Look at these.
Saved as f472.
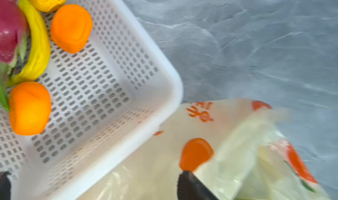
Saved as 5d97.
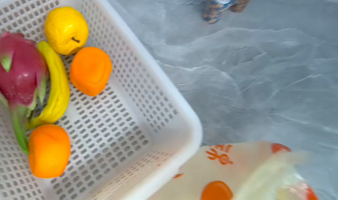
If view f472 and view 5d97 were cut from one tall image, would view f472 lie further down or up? down
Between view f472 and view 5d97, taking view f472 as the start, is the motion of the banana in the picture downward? yes
